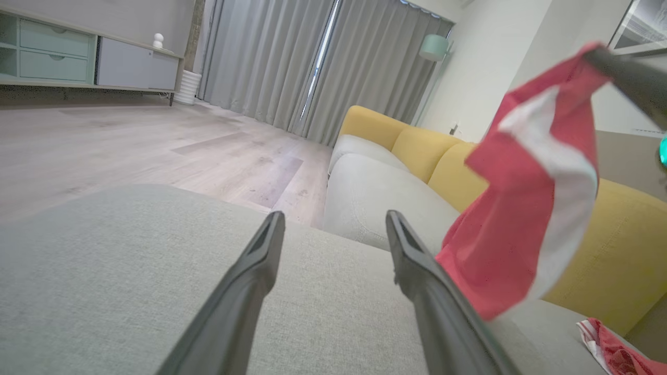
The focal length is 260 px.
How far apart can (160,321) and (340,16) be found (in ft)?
12.61

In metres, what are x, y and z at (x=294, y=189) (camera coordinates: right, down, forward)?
(-0.250, -0.060, 1.651)

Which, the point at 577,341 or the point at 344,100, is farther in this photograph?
the point at 344,100

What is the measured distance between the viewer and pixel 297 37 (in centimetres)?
326.9

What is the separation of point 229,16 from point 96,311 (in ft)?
13.13

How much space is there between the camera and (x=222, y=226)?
36.3cm

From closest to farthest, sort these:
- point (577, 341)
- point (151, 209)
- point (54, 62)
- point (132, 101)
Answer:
point (151, 209)
point (577, 341)
point (54, 62)
point (132, 101)

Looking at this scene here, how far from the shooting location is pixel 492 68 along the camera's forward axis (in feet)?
6.42

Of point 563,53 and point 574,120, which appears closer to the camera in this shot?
point 574,120

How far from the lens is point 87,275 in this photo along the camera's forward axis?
0.22 m

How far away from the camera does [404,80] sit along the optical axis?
3420mm

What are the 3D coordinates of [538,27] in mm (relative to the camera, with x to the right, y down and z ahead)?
(1320, -1103, 1563)

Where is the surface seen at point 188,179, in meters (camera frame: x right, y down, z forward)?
(-0.718, -0.095, 1.263)

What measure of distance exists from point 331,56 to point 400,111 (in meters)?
1.19

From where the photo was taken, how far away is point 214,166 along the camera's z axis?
1527 millimetres

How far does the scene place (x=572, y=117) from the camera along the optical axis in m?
0.18

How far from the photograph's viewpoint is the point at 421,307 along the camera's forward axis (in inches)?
2.86

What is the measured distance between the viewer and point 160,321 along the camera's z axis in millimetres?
204

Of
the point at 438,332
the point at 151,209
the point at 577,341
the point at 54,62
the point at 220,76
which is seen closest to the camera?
the point at 438,332

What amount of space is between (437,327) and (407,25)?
3.98 metres

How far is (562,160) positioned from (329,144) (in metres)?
3.62

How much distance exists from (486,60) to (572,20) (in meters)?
0.61

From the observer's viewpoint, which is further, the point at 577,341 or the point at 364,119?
the point at 364,119
